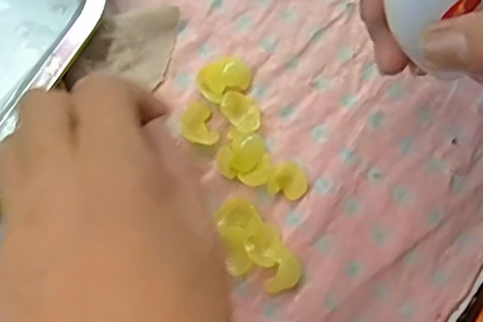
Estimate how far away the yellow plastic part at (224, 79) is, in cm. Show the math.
Edges: (196, 79), (252, 79)
Real size ~ 3.0 cm
Size in the image = 252 - 196 = 56 px
Focal length ~ 640 px
Depth = focal length * real size / size in the image = 640 * 3.0 / 56 = 34.3 cm
